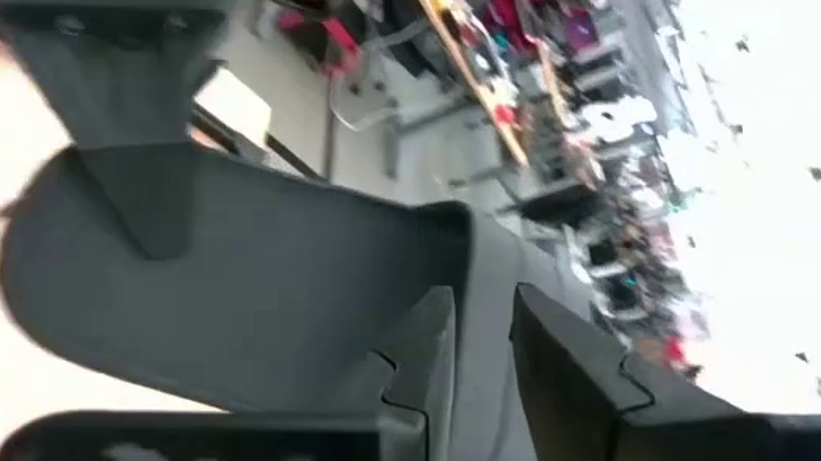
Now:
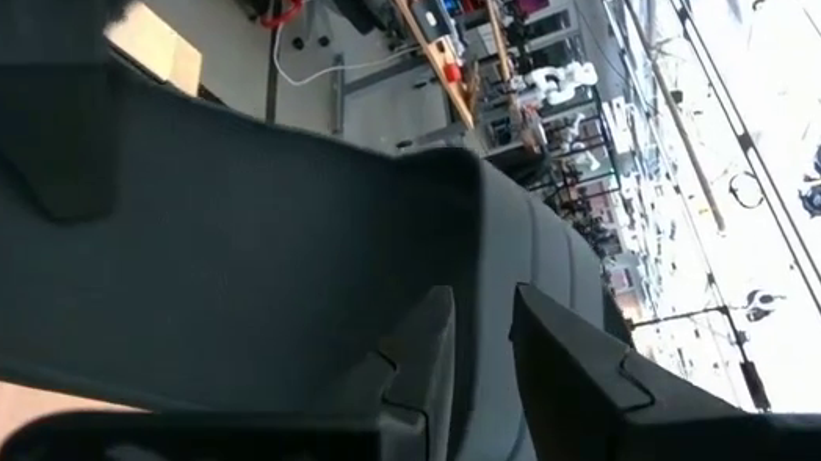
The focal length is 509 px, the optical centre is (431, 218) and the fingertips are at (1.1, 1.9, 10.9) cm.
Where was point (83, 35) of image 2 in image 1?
[173, 121]
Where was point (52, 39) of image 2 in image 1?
[152, 126]
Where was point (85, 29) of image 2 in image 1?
[175, 116]
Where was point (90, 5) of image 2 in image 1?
[178, 100]
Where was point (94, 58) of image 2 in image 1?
[181, 138]
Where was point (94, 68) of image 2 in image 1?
[180, 145]
